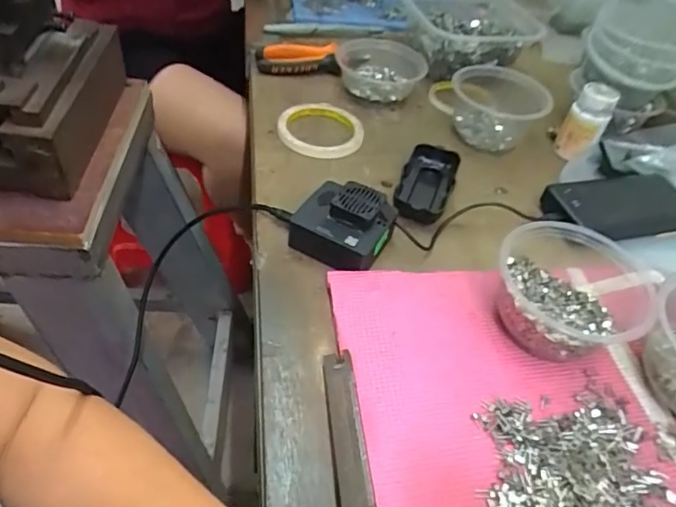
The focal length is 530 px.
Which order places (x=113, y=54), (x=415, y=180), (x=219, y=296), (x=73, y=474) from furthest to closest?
(x=219, y=296) > (x=113, y=54) > (x=415, y=180) > (x=73, y=474)

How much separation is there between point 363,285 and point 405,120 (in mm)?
282

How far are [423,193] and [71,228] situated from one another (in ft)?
1.192

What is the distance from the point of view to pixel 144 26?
89.8cm

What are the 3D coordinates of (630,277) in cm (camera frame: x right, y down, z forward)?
(26.9, 2.2, 48.3)

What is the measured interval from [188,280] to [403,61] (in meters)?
0.566

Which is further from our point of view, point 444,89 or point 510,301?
point 444,89

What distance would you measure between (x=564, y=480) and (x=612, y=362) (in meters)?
0.123

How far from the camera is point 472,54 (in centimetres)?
66.9

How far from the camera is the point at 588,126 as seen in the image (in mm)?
598

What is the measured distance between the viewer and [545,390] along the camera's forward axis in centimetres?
38.9

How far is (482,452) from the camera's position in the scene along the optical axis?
1.156 feet

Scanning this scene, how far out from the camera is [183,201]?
0.817 meters

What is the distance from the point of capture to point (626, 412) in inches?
15.16

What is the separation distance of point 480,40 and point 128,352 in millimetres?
575

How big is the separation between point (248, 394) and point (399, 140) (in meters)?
0.711

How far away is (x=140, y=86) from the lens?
0.682 m

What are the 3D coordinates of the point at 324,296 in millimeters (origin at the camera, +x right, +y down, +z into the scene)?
(-11, 36, 440)

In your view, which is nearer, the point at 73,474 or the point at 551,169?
the point at 73,474

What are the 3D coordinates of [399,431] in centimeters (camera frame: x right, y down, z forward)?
(4.2, 12.2, 36.1)

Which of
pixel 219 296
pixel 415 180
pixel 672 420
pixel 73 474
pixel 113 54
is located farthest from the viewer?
pixel 219 296

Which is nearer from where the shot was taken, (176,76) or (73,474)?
(73,474)

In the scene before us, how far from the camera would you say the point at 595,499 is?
0.332 metres
